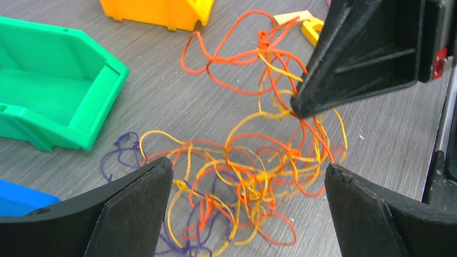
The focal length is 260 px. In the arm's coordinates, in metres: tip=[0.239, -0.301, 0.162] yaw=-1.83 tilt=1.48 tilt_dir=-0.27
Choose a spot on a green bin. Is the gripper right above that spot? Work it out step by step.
Green bin: pixel (63, 77)
Spot straight below the gripper: (235, 235)
Offset right in the picture ≈ -0.239 m
Offset up in the picture ≈ 0.193 m
Picture right, in the arm's axes = (cos(yaw), sin(yaw)) = (cos(-1.83), sin(-1.83)) = (-0.256, -0.967)
Picture up, in the arm's axes = (-sin(yaw), cos(yaw)) = (0.967, -0.256)
Move = offset right × picture right + offset up × picture up = -0.239 × (-0.256, -0.967) + 0.193 × (0.967, -0.256) = (0.248, 0.182) m
New position = tip + move = (0.239, -0.301) + (0.248, 0.182) = (0.487, -0.119) m
Length of the move = √(0.248² + 0.182²) = 0.308 m
Lined up (within 0.02 m)? 0.308 ≥ 0.02, so no
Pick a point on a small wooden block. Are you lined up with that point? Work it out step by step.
Small wooden block: pixel (303, 15)
Spot straight below the gripper: (235, 235)
Offset right in the picture ≈ 0.112 m
Offset up in the picture ≈ 0.388 m
Picture right, in the arm's axes = (cos(yaw), sin(yaw)) = (cos(-1.83), sin(-1.83)) = (-0.256, -0.967)
Picture up, in the arm's axes = (-sin(yaw), cos(yaw)) = (0.967, -0.256)
Move = offset right × picture right + offset up × picture up = 0.112 × (-0.256, -0.967) + 0.388 × (0.967, -0.256) = (0.347, -0.208) m
New position = tip + move = (0.239, -0.301) + (0.347, -0.208) = (0.586, -0.509) m
Length of the move = √(0.347² + (-0.208)²) = 0.405 m
Lined up (within 0.02 m)? 0.405 ≥ 0.02, so no
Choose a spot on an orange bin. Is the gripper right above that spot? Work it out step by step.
Orange bin: pixel (174, 9)
Spot straight below the gripper: (235, 235)
Offset right in the picture ≈ -0.107 m
Offset up in the picture ≈ 0.316 m
Picture right, in the arm's axes = (cos(yaw), sin(yaw)) = (cos(-1.83), sin(-1.83)) = (-0.256, -0.967)
Picture up, in the arm's axes = (-sin(yaw), cos(yaw)) = (0.967, -0.256)
Move = offset right × picture right + offset up × picture up = -0.107 × (-0.256, -0.967) + 0.316 × (0.967, -0.256) = (0.333, 0.023) m
New position = tip + move = (0.239, -0.301) + (0.333, 0.023) = (0.572, -0.278) m
Length of the move = √(0.333² + 0.023²) = 0.334 m
Lined up (within 0.02 m)? 0.334 ≥ 0.02, so no
